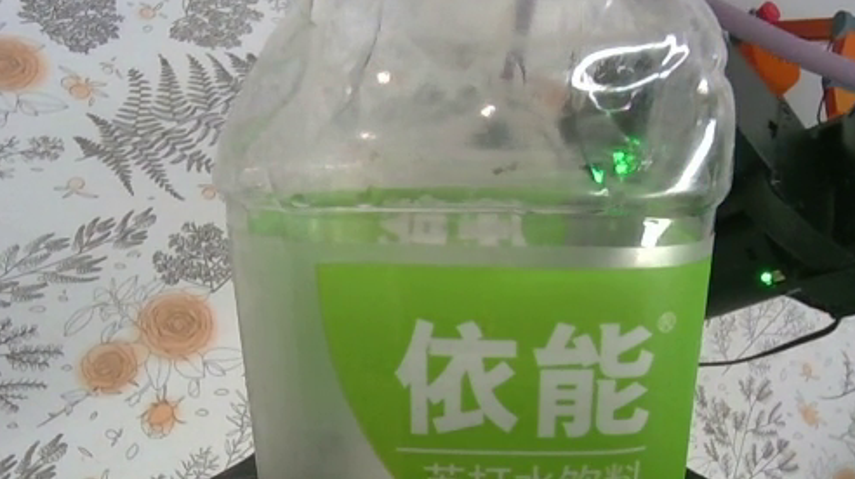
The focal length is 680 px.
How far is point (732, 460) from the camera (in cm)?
50.1
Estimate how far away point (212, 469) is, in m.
0.366
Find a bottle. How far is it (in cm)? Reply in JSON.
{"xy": [473, 170], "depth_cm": 6.7}
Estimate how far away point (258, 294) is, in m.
0.074
